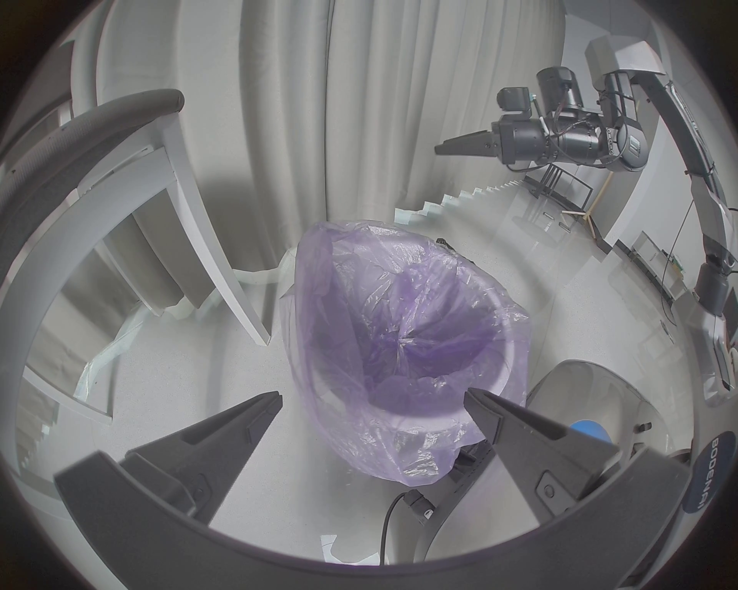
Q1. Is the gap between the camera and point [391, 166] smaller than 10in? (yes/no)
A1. No

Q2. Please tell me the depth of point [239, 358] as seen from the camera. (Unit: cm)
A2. Point [239, 358] sits about 37.2cm away.

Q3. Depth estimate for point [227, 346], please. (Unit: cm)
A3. Around 38.5cm.

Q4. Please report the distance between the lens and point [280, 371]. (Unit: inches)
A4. Maybe 14.4in.

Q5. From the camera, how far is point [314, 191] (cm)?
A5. It's about 44.1cm away.

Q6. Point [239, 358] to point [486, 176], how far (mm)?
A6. Roughly 1667mm.

